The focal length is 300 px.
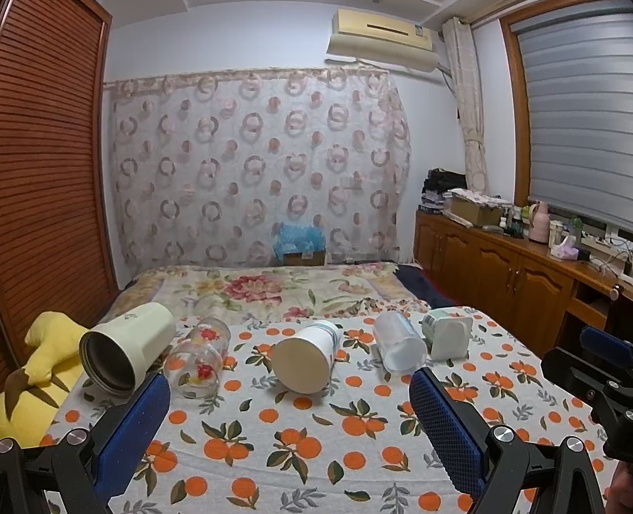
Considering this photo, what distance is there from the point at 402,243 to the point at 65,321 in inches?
93.12

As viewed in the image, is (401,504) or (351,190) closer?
(401,504)

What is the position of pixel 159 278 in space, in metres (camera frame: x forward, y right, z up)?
(1.283, -0.752, -0.093)

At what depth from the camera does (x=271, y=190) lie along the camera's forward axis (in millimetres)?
2156

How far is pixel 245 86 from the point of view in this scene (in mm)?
1900

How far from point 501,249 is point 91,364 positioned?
1773mm

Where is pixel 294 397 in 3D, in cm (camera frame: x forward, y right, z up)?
(30.8, -2.4, -15.8)

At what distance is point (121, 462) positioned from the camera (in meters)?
0.056

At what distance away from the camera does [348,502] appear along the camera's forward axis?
18.0 centimetres

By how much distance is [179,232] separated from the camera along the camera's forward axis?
2079mm

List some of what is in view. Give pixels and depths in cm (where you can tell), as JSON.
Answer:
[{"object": "frosted plastic cup", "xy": [398, 347], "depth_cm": 35.2}, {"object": "yellow plush toy", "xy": [33, 386]}, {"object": "orange-print cloth", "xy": [292, 468], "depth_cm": 21.3}, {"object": "striped paper cup", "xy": [309, 357], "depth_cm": 30.4}, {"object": "wooden wardrobe", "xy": [2, 202]}, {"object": "floral blanket", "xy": [267, 294], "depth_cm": 125.6}]

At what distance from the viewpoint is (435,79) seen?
2.120m

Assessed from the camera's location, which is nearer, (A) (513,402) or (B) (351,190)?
(A) (513,402)

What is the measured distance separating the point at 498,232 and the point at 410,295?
85.5 cm

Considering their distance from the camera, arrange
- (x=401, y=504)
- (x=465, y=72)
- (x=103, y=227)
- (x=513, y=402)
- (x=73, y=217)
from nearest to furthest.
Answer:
1. (x=401, y=504)
2. (x=513, y=402)
3. (x=73, y=217)
4. (x=103, y=227)
5. (x=465, y=72)

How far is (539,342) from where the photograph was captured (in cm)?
112.2

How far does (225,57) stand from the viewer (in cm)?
182.2

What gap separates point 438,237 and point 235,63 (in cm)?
201.4
